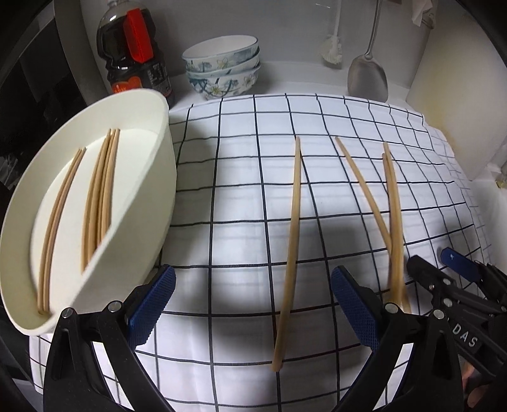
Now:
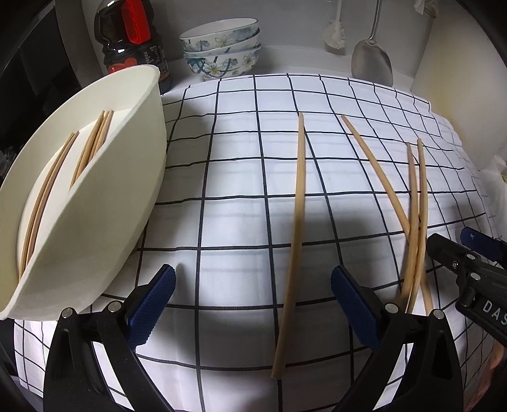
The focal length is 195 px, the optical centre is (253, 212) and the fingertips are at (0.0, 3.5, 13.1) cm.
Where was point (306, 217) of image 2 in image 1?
[300, 237]
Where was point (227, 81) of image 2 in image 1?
[228, 102]
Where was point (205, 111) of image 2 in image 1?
[209, 134]
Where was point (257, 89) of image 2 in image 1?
[257, 112]
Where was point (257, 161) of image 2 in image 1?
[258, 186]
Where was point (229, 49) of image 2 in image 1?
[230, 70]
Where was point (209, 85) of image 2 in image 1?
[211, 106]
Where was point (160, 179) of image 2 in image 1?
[173, 203]
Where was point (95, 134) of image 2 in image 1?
[105, 153]
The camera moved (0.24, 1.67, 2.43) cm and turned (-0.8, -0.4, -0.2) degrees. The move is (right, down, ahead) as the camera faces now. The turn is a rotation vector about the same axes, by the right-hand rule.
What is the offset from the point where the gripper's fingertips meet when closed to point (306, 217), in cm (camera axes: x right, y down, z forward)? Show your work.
In image 1: (300, 237)
Lens distortion: too large to triangulate
Depth: about 13.6 cm
Right of the camera = (x - centre x) * depth / focal length = (306 - 253) * 13.6 / 195 = 3.7 cm
Down from the camera = (y - centre y) * depth / focal length = (217 - 212) * 13.6 / 195 = 0.3 cm
Offset = (right, down, depth) - fingertips = (3.7, 0.3, 13.6) - (0.0, 3.5, 13.1) = (3.7, -3.2, 0.5) cm
Between the fingers? no
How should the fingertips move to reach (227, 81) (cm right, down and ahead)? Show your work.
In image 1: (228, 102)
Lens distortion: too large to triangulate
Depth: about 21.6 cm
Right of the camera: about -3.5 cm
Down from the camera: about -17.4 cm
Offset = (right, down, depth) - fingertips = (-3.5, -17.4, 21.6) - (0.0, 3.5, 13.1) = (-3.5, -20.9, 8.5) cm
Between the fingers? no
